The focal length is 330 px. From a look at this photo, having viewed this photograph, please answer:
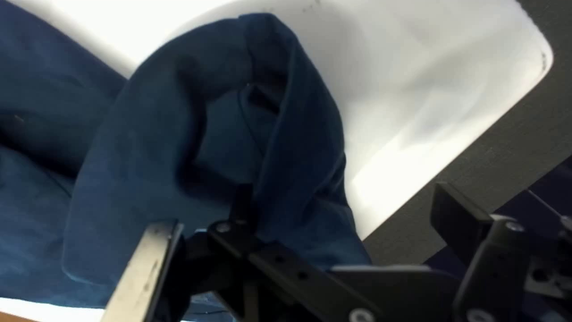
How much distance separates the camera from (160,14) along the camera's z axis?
161mm

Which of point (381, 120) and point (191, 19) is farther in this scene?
point (381, 120)

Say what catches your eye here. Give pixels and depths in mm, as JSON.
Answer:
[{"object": "navy cloth", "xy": [134, 157], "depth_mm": 162}]

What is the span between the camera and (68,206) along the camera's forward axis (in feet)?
0.61

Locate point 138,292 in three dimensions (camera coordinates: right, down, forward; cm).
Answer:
(-3.8, 3.4, 8.4)

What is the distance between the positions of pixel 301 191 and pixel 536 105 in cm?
148.7

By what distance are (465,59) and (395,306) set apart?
0.491 feet

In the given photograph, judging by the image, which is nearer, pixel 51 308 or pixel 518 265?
pixel 518 265

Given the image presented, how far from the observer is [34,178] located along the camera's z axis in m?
0.18

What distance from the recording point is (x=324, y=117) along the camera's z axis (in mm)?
166

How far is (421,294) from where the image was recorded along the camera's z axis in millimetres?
86

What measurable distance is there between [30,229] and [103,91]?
0.09 m

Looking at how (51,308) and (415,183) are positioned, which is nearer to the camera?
(415,183)

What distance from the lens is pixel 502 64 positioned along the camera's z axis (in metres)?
0.18

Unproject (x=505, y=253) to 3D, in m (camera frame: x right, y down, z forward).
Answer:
(0.063, 0.026, 0.094)

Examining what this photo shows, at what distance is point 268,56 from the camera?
0.16 meters

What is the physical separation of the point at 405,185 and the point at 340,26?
0.354ft

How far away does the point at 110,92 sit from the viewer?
6.72 inches
